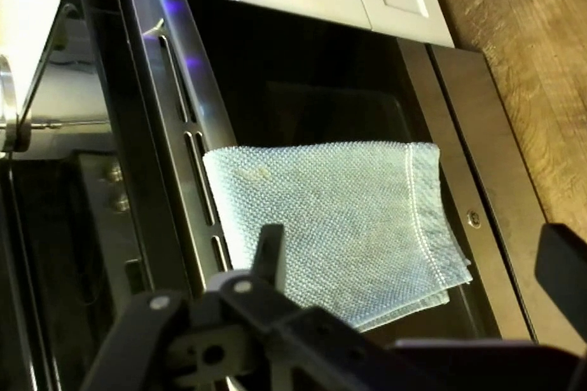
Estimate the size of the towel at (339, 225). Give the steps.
Real size ≈ 21.0 cm
Edge pixels: (318, 144), (366, 329)
Size in the image = √((366 − 318)² + (329 − 144)²) = 191 px
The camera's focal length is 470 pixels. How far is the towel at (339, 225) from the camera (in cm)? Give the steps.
Distance = focal length × real size / size in the image = 470 × 21.0 / 191 = 51.7 cm
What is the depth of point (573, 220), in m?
1.06
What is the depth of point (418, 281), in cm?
57.7
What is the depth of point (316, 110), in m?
0.68
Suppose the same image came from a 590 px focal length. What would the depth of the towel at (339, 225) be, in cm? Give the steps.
Distance = focal length × real size / size in the image = 590 × 21.0 / 191 = 64.9 cm
